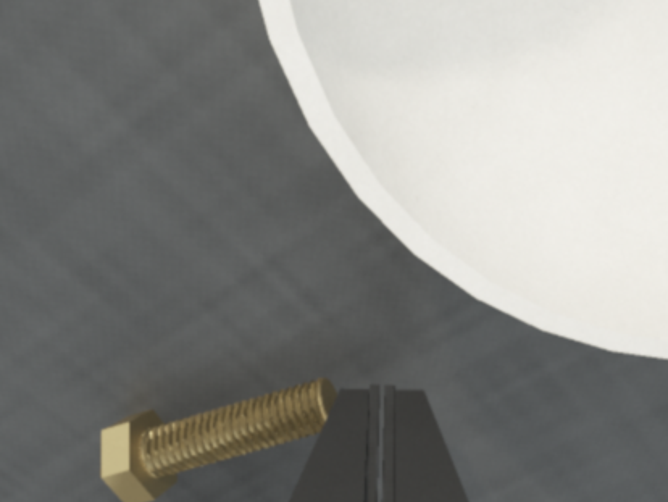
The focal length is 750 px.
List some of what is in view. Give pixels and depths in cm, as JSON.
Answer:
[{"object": "bolt", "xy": [205, 438], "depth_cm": 14.3}]

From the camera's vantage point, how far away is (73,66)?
0.117 meters

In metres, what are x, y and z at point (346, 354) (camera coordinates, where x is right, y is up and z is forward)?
(0.002, -0.020, 0.143)

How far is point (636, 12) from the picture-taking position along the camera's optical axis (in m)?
0.100

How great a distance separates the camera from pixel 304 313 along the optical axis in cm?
13.9

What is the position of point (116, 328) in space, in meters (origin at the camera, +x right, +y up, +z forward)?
(-0.040, -0.014, 0.144)

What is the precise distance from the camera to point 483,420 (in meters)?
0.150

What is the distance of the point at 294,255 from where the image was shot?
0.433ft

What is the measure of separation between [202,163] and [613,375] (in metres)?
0.086

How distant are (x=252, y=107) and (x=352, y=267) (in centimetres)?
3.3

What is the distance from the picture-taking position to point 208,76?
4.55 inches

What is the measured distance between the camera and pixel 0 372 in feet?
0.500

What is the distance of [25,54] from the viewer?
11.6 cm
